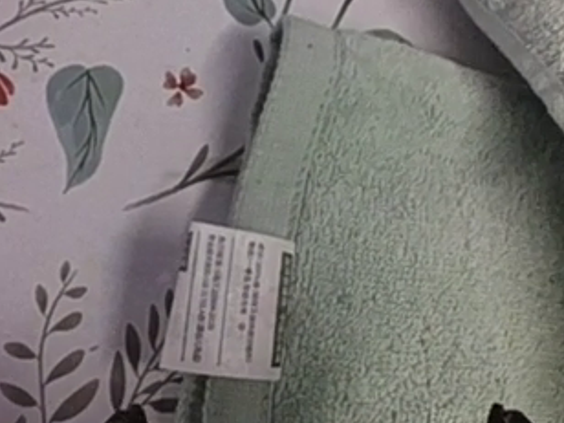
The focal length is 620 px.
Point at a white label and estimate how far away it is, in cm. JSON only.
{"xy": [235, 301], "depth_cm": 12.4}
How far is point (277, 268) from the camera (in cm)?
13.2
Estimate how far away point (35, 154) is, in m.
0.14
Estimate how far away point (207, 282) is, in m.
0.12
